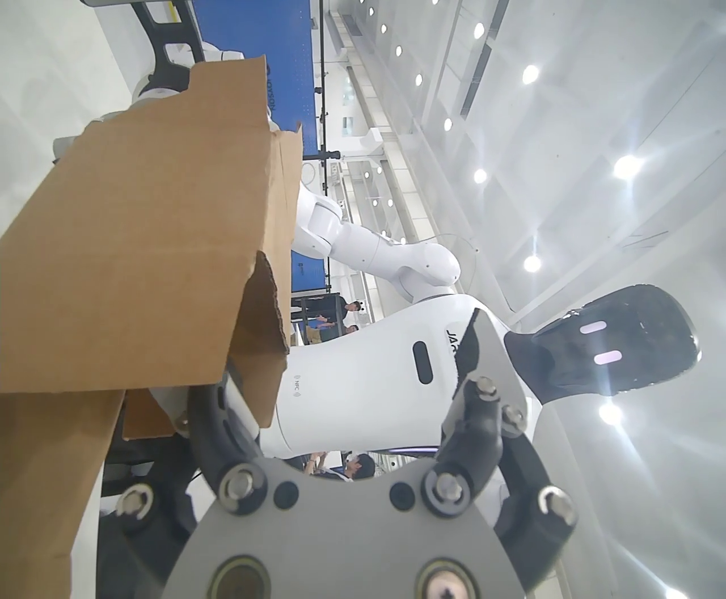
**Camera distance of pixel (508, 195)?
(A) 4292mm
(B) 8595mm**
A

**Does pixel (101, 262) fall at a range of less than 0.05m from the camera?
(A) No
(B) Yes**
A

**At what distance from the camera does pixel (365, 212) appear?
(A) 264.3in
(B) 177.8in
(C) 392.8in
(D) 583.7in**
A

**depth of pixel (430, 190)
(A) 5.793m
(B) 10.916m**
A

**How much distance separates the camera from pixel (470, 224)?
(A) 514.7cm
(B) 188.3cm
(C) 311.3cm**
A

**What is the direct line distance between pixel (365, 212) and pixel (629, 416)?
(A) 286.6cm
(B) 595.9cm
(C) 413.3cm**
B

